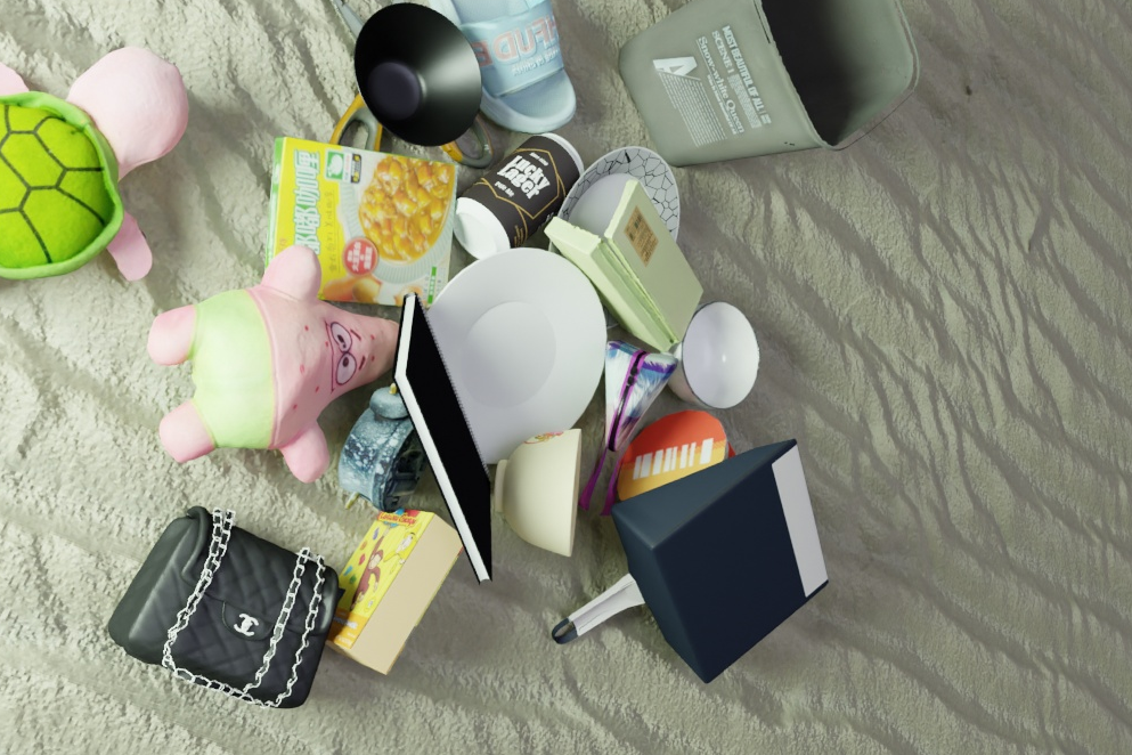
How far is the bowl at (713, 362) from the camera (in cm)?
111.5
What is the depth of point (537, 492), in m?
0.937
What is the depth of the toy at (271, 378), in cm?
84.6
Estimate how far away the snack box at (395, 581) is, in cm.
88.0
